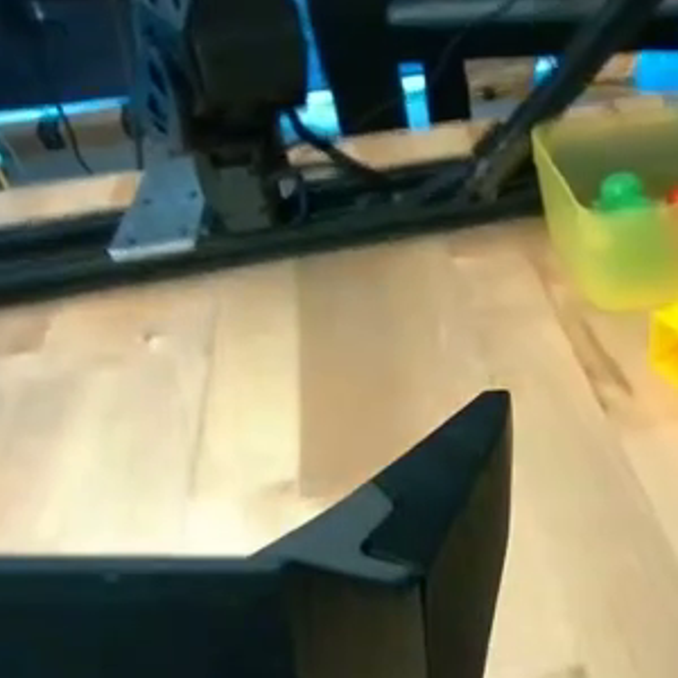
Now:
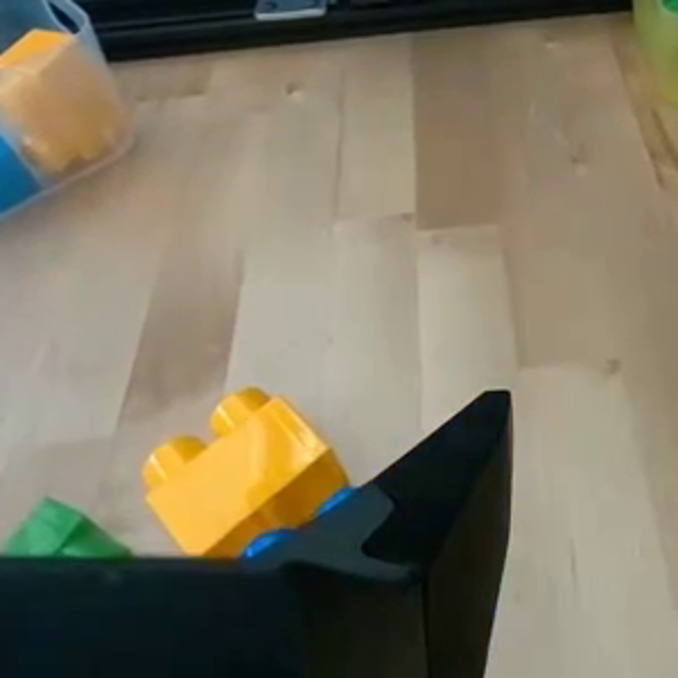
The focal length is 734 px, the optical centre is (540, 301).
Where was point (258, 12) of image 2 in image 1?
[113, 249]
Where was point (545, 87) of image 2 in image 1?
[455, 305]
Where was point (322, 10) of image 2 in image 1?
[190, 242]
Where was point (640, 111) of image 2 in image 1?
[568, 323]
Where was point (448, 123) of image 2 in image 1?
[341, 358]
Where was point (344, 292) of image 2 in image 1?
hidden
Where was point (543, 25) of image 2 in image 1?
[447, 239]
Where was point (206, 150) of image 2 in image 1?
[28, 421]
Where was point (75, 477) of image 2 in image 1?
out of view
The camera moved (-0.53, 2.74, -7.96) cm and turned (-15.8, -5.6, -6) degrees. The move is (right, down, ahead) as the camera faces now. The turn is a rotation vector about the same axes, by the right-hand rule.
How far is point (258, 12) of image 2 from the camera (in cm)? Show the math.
Match in image 1: (113, 249)
Lens distortion: small
Corrected for the turn = (113, 249) rotated by (15.8, 5.6, 6) degrees = (198, 2)
Shift in x = 198 − 258 = -60 px
Pixels from centre = 198 − 540 = -342 px
Depth = (focal length × move right − pixels from centre × move ahead) ÷ shift = (734 × (-0.53) − (-342) × (-7.96)) ÷ (-60) = (-389.02 − 2722.32) ÷ (-60) = -3111.34 ÷ (-60) = 51.9 cm
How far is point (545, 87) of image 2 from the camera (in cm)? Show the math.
Match in image 1: (455, 305)
Lens distortion: small
Corrected for the turn = (455, 305) rotated by (15.8, 5.6, 6) degrees = (537, 93)
Shift in x = 537 − 545 = -8 px, too small to triangulate
Depth ≈ 48.8 cm
